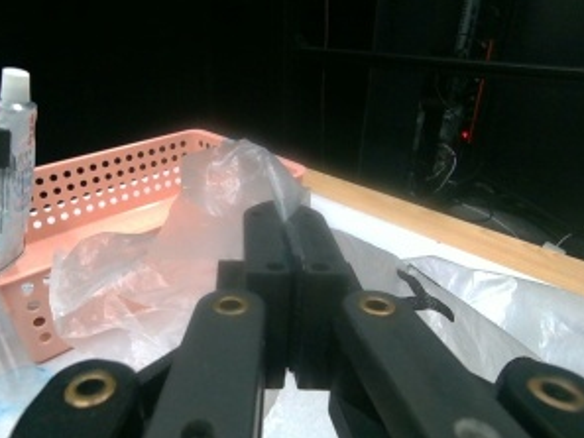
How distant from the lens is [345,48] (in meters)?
1.51

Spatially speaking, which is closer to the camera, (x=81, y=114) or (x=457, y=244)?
(x=457, y=244)

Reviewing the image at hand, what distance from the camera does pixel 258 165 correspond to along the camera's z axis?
14.4 cm

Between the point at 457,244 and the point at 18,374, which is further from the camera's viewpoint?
the point at 457,244

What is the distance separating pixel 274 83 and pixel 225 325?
153.3 cm

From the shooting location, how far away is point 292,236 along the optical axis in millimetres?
97

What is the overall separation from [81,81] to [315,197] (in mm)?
814

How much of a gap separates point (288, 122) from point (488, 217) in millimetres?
945

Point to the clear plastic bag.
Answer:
[233,183]

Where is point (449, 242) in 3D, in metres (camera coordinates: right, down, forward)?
(0.169, 0.026, 0.485)

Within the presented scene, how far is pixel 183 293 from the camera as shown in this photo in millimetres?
161

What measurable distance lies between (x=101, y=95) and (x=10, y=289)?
0.98m

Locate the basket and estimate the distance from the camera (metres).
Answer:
[103,171], 0.479 metres

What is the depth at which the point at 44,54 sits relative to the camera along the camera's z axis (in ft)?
3.16

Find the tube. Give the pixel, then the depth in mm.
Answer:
(12, 175), 238 mm

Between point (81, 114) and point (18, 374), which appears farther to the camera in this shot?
point (81, 114)

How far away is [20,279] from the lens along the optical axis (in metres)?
0.26

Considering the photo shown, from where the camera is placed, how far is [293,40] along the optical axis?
146.3cm

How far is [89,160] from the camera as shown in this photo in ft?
1.52

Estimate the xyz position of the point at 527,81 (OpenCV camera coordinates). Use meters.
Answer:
(0.509, -0.299, 0.991)
